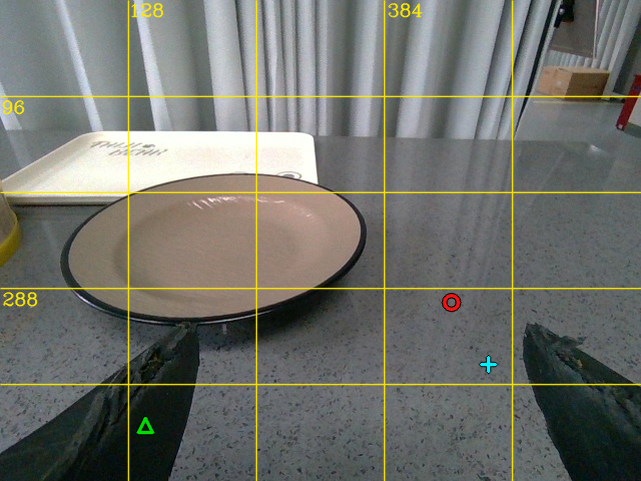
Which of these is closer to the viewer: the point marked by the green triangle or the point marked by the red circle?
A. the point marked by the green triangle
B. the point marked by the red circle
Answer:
A
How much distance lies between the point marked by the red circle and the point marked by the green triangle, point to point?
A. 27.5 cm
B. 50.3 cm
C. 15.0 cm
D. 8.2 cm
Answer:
A
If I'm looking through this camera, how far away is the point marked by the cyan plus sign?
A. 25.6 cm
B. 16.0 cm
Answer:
A
